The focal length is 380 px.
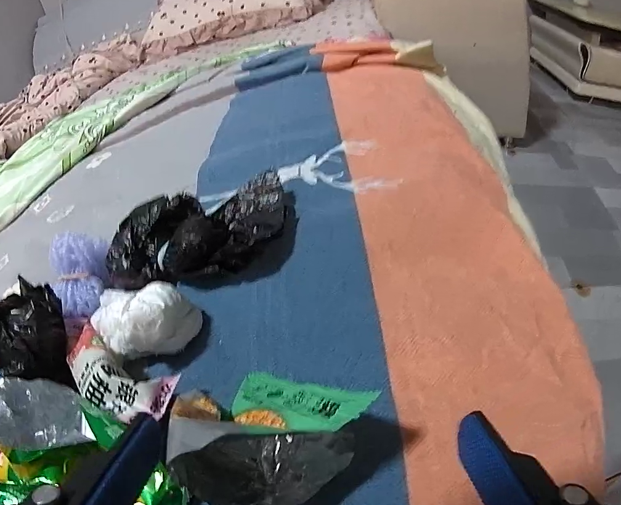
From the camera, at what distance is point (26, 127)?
1019 millimetres

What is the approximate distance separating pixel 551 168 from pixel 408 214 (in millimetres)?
1151

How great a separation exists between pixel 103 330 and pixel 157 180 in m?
0.223

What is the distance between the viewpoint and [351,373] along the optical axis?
15.7 cm

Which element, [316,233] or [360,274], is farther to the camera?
[316,233]

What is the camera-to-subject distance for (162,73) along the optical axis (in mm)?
1123

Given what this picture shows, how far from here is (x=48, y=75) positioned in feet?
4.667

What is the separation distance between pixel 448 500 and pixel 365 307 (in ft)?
0.322

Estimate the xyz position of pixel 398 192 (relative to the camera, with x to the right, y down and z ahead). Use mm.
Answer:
(57, -40, 242)

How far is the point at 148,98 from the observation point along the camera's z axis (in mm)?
618

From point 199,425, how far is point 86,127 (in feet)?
2.432

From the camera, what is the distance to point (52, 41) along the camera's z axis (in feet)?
5.509

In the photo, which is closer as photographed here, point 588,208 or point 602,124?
point 588,208

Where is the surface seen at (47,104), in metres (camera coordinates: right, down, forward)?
(-1.103, -0.681, 1.243)

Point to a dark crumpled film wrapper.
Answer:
[266, 469]

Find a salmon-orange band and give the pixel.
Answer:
[457,278]

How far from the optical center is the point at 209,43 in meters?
1.351

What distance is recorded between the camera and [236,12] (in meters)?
1.265

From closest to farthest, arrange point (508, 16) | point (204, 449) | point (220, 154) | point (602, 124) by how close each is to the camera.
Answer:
1. point (204, 449)
2. point (220, 154)
3. point (508, 16)
4. point (602, 124)
